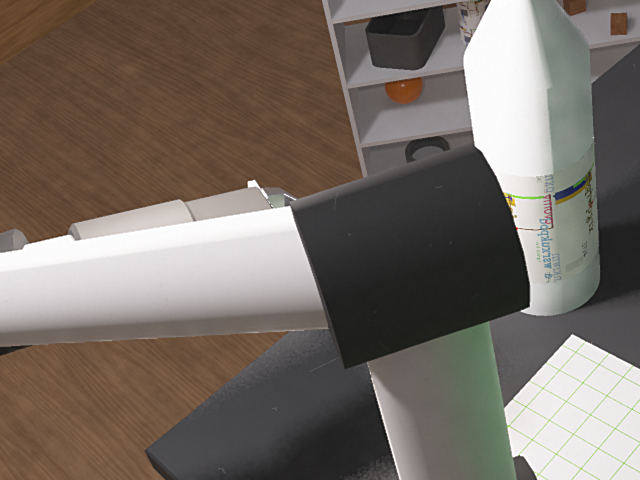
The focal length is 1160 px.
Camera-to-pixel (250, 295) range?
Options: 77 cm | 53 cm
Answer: 53 cm
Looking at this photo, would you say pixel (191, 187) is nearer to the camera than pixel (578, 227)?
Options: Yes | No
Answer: No
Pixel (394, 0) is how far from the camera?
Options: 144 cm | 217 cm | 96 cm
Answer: 217 cm
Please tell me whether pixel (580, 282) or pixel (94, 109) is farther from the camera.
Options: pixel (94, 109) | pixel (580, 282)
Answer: pixel (94, 109)
